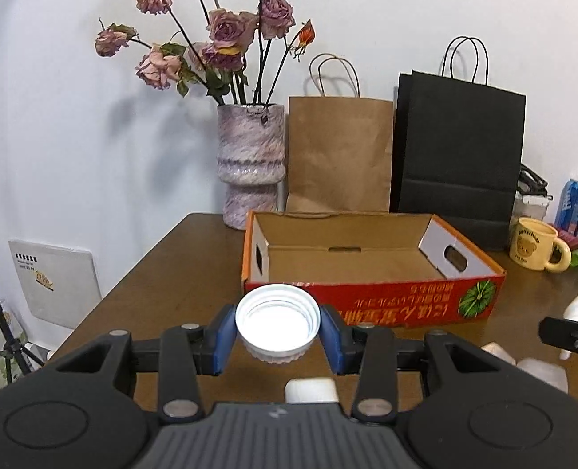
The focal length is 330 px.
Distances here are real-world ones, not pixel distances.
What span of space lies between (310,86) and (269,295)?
23.04 inches

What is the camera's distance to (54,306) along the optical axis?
0.937m

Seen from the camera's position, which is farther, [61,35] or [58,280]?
[58,280]

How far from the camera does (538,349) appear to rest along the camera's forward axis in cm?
31.6

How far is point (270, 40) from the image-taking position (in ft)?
1.506

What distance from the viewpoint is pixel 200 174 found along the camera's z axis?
72.5 centimetres

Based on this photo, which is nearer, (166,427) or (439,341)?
(166,427)

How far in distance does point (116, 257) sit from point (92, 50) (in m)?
0.568

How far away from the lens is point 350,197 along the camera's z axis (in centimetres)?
63.0

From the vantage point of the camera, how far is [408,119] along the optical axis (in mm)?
537

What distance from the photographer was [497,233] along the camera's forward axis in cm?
58.0

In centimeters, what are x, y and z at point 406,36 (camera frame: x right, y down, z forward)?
(24.7, -40.8, 56.4)

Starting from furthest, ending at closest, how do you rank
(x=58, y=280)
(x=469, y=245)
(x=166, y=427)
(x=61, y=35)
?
(x=58, y=280) > (x=61, y=35) > (x=469, y=245) > (x=166, y=427)

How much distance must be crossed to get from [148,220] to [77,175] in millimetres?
251

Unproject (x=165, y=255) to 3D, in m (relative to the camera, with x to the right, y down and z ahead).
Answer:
(-0.207, 0.036, 0.527)

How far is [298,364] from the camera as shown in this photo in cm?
31.9

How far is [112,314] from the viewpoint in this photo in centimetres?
37.0

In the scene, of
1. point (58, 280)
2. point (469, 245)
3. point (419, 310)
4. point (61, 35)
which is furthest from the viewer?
point (58, 280)

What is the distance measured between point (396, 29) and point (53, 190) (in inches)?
38.54

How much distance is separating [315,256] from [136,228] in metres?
0.505

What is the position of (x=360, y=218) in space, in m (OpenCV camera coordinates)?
(0.122, -0.027, 0.554)

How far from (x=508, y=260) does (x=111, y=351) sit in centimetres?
67.9

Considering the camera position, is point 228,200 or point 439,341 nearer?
point 439,341
